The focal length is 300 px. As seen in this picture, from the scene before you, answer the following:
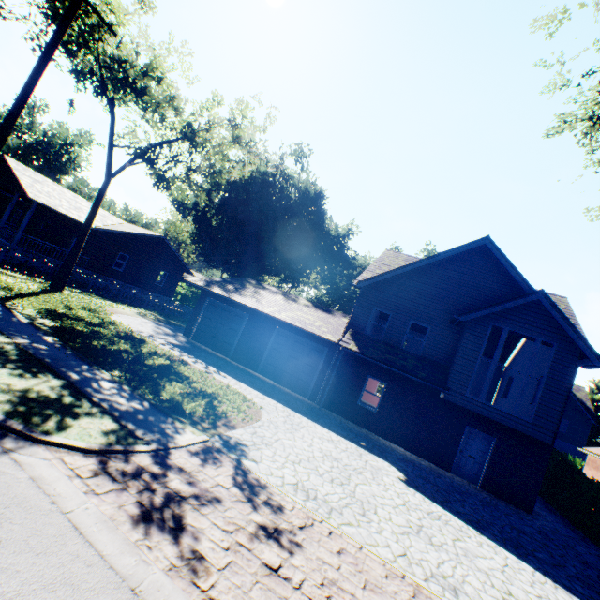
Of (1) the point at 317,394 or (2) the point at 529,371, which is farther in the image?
(1) the point at 317,394

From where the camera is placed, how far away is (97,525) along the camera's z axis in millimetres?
3762

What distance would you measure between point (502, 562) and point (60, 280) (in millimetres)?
22405

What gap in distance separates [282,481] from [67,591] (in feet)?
14.5

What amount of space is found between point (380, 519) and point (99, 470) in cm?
592

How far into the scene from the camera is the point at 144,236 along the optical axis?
28484 mm

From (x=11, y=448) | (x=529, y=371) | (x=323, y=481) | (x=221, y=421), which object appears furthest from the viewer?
(x=529, y=371)

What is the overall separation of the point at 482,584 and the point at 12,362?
11.0 m

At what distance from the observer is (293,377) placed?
56.0 ft

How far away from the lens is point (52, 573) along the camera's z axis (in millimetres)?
3035

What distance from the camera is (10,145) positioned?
227 ft

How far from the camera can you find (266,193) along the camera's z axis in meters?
47.8

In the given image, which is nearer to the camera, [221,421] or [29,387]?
[29,387]

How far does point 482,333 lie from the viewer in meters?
13.6

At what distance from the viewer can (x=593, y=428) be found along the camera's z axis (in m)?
52.3

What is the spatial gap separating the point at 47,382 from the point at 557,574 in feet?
44.4

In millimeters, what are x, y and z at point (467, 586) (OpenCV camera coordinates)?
(3214, 5501, 5762)

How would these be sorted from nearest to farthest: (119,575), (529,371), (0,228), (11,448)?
(119,575), (11,448), (529,371), (0,228)

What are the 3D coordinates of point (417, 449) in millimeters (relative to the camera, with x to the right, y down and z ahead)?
(5607, 7126, 14297)

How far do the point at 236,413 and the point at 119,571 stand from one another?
6460 mm

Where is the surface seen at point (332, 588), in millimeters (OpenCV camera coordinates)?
(459, 4095, 4262)

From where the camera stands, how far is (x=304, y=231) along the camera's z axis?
152ft

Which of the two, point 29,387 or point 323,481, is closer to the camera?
point 29,387
